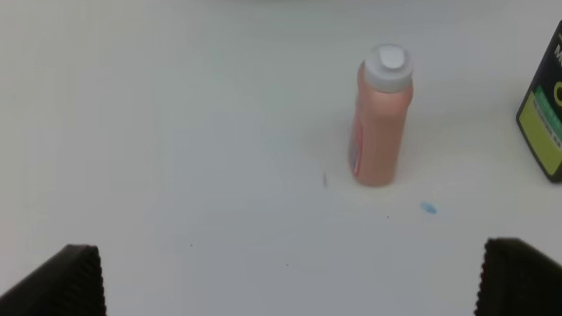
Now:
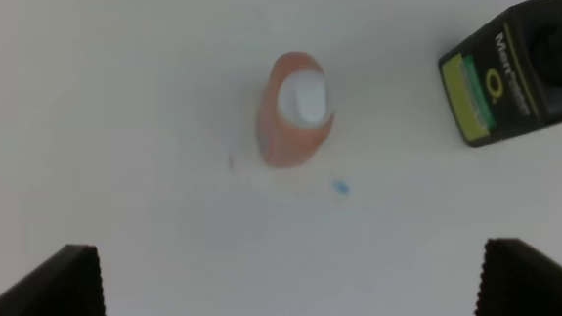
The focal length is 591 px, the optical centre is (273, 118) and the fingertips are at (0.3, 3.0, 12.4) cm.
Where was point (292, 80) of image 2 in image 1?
[377, 49]
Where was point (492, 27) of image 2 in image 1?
[550, 45]
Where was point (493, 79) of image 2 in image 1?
[559, 91]
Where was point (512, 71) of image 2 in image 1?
out of view
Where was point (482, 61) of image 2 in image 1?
[548, 83]
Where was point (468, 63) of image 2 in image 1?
[538, 94]
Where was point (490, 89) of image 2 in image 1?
[558, 102]
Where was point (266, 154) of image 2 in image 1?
[356, 167]
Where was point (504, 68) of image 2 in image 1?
out of view
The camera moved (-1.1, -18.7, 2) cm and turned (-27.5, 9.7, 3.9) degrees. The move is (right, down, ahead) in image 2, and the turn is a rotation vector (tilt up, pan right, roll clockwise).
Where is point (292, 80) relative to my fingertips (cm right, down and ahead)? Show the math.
Same point in image 1: (377, 49)
Lens distortion: small
With the camera's turn undone = (377, 49) rotated by (27.5, -9.7, -3.9) degrees = (268, -284)
Parallax in y = -284 - 80 = -364 px
Pixels from centre = -284 - 118 = -402 px
Depth = (focal length * move down - pixels from centre * move ahead) / parallax = (591 * (-18.7) - (-402) * 2) / (-364) = (-11051.7 - (-804)) / (-364) = -10247.7 / (-364) = 28.2 cm
Right of the camera = (x - centre x) * depth / focal length = (292 - 273) * 28.2 / 591 = 0.9 cm
Down from the camera = (y - centre y) * depth / focal length = (80 - 118) * 28.2 / 591 = -1.8 cm
Offset = (right, down, depth) - fingertips = (0.9, -1.8, 28.2) - (0.3, 3.0, 12.4) = (0.6, -4.8, 15.8) cm
If I closed now, would that point be between the fingertips? no
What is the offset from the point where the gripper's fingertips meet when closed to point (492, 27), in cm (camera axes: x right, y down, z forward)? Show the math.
Same point in image 1: (550, 45)
Lens distortion: small
With the camera's turn undone = (550, 45) rotated by (27.5, -9.7, -3.9) degrees = (460, -291)
Parallax in y = -291 - 27 = -318 px
Pixels from centre = -291 - 118 = -409 px
Depth = (focal length * move down - pixels from centre * move ahead) / parallax = (591 * (-18.7) - (-409) * 2) / (-318) = (-11051.7 - (-818)) / (-318) = -10233.7 / (-318) = 32.2 cm
Right of the camera = (x - centre x) * depth / focal length = (492 - 273) * 32.2 / 591 = 11.9 cm
Down from the camera = (y - centre y) * depth / focal length = (27 - 118) * 32.2 / 591 = -5.0 cm
Offset = (right, down, depth) - fingertips = (11.9, -5.0, 32.2) - (0.3, 3.0, 12.4) = (11.6, -8.0, 19.8) cm
If I closed now, would that point be between the fingertips? no
